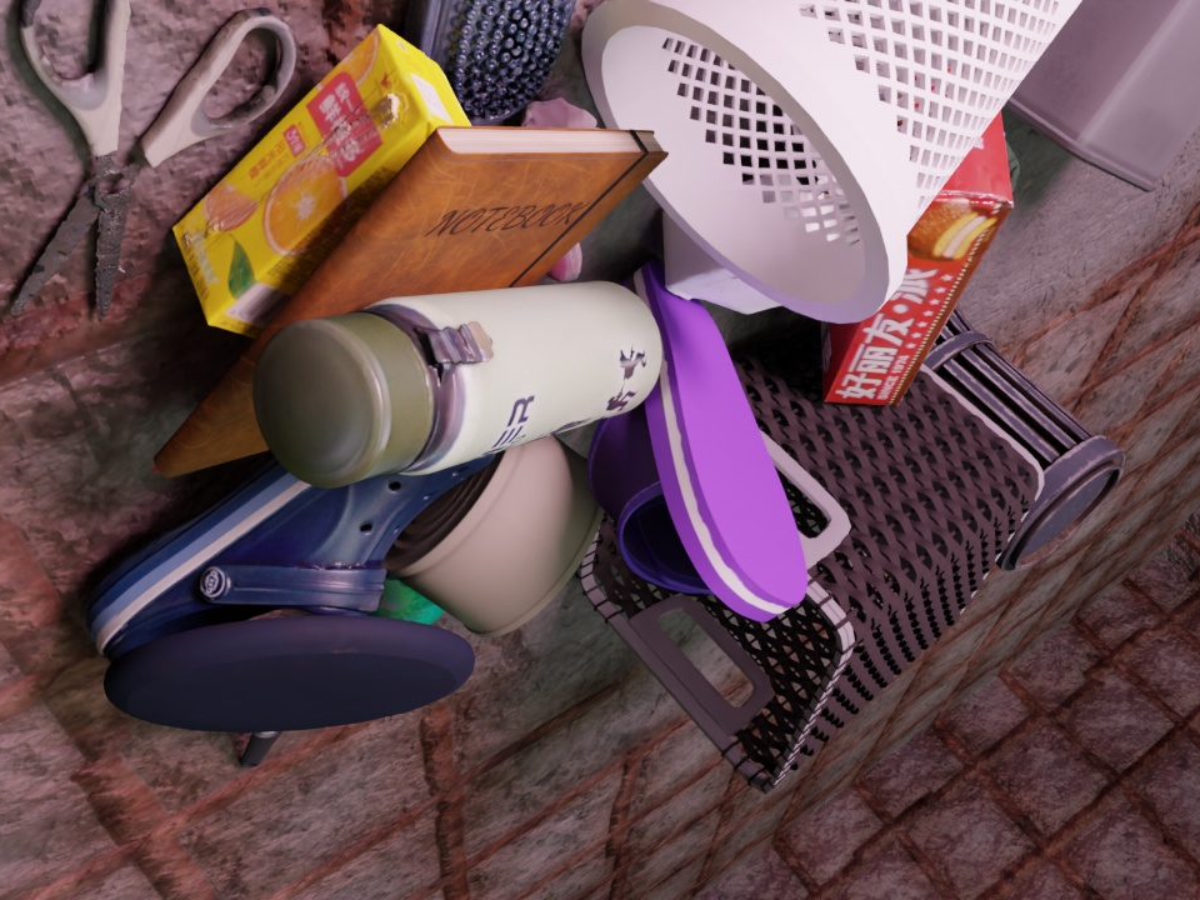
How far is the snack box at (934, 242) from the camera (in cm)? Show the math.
Opposite edges: (1001, 116), (829, 403)
Actual span ≈ 22.3 cm
Span in pixels = √((1001 - 829)² + (403 - 116)²) = 335 px
Focal length ≈ 1150 px
Depth = focal length · actual span / span in pixels = 1150 · 22.3 / 335 = 76.6 cm
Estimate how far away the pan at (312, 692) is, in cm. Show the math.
Opposite edges: (120, 711), (474, 652)
Actual span ≈ 22.4 cm
Span in pixels = √((474 - 120)² + (711 - 652)²) = 359 px
Depth = focal length · actual span / span in pixels = 1150 · 22.4 / 359 = 71.8 cm
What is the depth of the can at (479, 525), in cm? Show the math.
Opposite edges: (437, 605), (583, 458)
Actual span ≈ 12.5 cm
Span in pixels = √((583 - 437)² + (605 - 458)²) = 207 px
Depth = focal length · actual span / span in pixels = 1150 · 12.5 / 207 = 69.4 cm
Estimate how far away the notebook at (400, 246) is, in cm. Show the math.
Opposite edges: (156, 467), (663, 152)
Actual span ≈ 28.6 cm
Span in pixels = √((663 - 156)² + (467 - 152)²) = 597 px
Depth = focal length · actual span / span in pixels = 1150 · 28.6 / 597 = 55.1 cm
